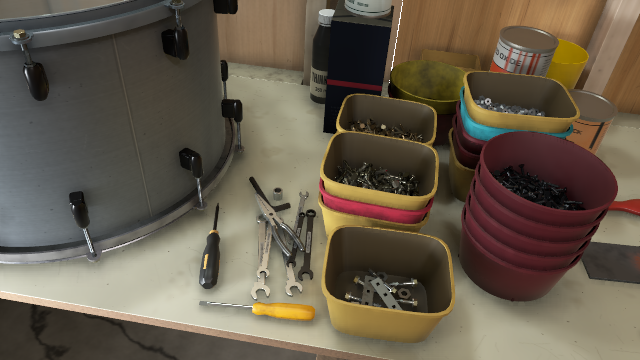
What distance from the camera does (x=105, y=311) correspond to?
27.09 inches

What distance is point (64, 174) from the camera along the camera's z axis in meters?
0.669

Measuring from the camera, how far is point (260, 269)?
743 mm

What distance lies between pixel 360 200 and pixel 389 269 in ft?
0.389

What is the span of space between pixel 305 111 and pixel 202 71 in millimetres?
371

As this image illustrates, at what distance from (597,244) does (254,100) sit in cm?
73.6

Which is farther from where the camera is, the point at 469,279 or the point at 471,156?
the point at 471,156

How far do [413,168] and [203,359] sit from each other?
0.974 metres

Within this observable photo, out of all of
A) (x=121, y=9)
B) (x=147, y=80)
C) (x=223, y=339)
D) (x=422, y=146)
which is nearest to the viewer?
(x=121, y=9)

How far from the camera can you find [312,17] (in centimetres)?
109.5

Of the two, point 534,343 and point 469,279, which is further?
point 469,279

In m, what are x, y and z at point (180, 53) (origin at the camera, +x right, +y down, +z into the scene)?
(-0.181, -0.164, 0.653)

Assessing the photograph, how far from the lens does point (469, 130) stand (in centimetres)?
81.1

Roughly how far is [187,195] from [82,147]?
0.211 metres

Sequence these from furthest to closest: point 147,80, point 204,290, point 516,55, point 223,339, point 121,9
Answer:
point 223,339 → point 516,55 → point 204,290 → point 147,80 → point 121,9

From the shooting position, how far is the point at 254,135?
3.367 ft

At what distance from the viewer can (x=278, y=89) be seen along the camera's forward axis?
3.863 feet

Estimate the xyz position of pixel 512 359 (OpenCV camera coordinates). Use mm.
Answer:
(254, 237, 662)

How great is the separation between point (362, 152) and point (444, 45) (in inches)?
18.79

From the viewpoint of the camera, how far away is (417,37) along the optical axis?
3.788 ft

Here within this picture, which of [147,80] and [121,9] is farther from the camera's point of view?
[147,80]

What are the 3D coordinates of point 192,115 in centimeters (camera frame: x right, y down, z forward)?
(-19.7, -9.9, 77.4)

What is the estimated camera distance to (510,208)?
0.638 metres
